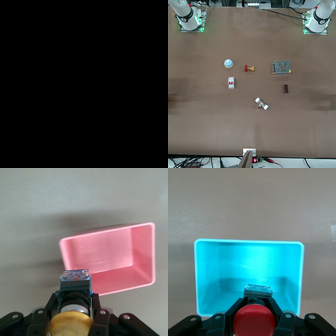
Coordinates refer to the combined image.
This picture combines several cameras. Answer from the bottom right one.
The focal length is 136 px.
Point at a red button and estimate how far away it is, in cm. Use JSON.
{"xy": [254, 320], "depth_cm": 10.0}
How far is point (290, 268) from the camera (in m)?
0.253
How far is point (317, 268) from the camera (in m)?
0.262
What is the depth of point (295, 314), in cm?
10.7
